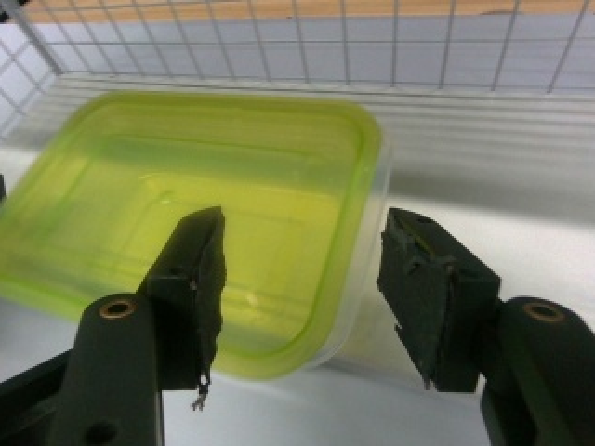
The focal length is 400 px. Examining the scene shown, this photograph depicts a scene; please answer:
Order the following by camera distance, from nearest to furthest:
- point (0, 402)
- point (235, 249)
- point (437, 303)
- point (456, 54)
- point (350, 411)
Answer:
point (0, 402), point (437, 303), point (350, 411), point (235, 249), point (456, 54)

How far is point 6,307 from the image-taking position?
21.0 cm

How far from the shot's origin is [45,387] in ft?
0.202

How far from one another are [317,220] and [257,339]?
0.061 meters

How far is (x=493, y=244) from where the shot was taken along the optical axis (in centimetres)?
17.3

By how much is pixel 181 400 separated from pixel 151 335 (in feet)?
0.415

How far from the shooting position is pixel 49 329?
0.199 meters

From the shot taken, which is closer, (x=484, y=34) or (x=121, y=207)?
(x=121, y=207)

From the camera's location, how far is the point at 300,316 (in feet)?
0.554

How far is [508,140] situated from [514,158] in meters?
0.012

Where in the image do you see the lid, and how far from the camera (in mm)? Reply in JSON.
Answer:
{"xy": [177, 196], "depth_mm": 211}

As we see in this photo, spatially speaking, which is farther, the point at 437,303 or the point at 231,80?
the point at 231,80

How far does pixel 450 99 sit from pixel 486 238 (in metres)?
0.086

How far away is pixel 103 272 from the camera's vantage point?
0.625ft

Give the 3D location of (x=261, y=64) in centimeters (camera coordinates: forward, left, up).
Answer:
(27.6, 2.5, 10.9)

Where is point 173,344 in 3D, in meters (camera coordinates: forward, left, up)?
(0.076, 0.024, -0.024)

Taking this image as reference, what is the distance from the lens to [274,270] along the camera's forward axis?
18.2 centimetres

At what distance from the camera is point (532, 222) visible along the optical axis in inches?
6.91
